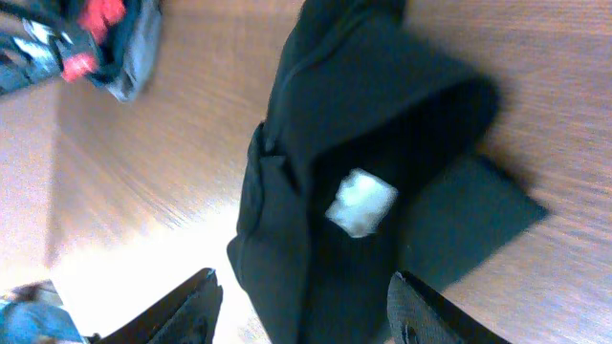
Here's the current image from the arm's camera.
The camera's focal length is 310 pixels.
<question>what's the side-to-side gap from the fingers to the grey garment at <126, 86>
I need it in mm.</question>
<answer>left: 251 millimetres</answer>
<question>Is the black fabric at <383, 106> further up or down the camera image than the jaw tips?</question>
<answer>up</answer>
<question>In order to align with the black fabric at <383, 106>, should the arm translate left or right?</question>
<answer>right</answer>
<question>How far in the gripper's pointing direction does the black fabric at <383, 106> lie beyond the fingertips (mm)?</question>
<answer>37 millimetres</answer>
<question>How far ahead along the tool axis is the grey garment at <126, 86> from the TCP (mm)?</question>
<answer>370 millimetres</answer>
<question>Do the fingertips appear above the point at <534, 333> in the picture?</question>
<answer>yes</answer>
